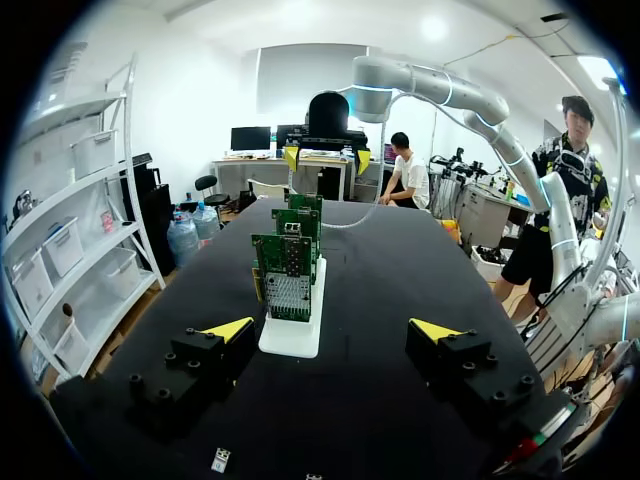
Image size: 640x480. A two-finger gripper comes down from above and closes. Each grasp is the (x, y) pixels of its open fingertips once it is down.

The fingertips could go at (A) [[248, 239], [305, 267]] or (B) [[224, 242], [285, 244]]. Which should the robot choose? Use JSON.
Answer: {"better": "A", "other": "misses"}

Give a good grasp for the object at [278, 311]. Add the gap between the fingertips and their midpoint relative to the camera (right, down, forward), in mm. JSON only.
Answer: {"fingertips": [[245, 250], [317, 252]], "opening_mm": 76, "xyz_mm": [-50, 7, 209]}

